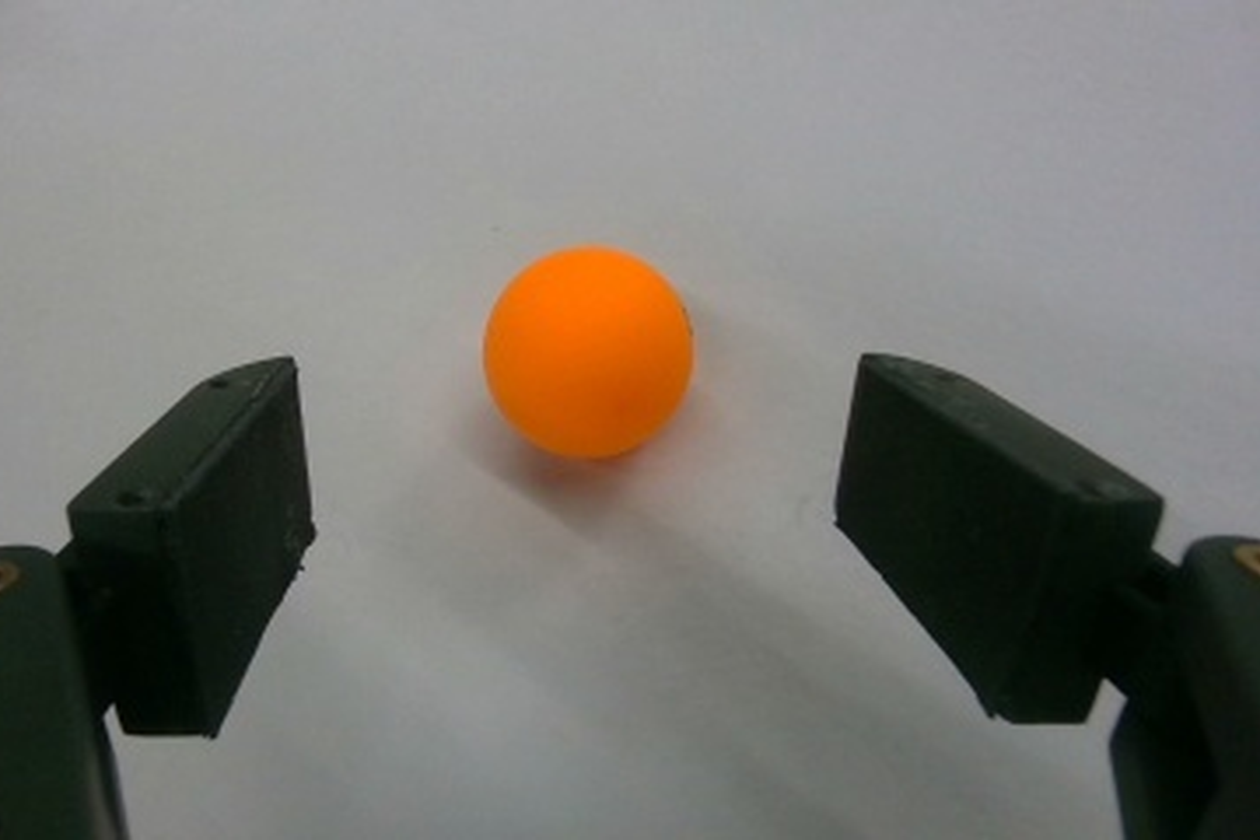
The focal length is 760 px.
For the orange ball, the width is four centimetres.
